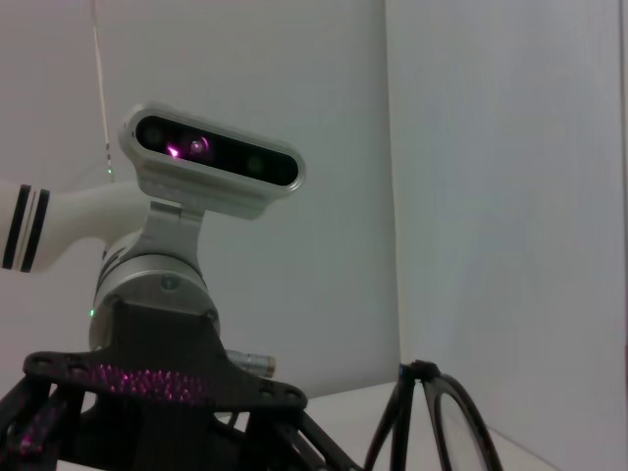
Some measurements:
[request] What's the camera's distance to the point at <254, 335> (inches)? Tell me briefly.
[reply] In camera coordinates, the point at <254, 335> has a depth of 30.6 inches.
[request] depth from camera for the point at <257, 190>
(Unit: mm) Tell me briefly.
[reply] The range from the camera to the point at <257, 190> is 256 millimeters.
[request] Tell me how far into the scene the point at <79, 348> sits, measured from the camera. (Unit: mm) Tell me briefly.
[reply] The point at <79, 348> sits 694 millimeters from the camera.
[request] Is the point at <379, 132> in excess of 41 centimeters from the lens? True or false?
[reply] True.
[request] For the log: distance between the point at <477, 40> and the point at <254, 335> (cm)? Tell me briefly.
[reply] Between the point at <477, 40> and the point at <254, 335>, the distance is 44.4 centimeters.
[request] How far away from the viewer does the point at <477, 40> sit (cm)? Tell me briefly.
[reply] The point at <477, 40> is at a depth of 63.5 centimeters.
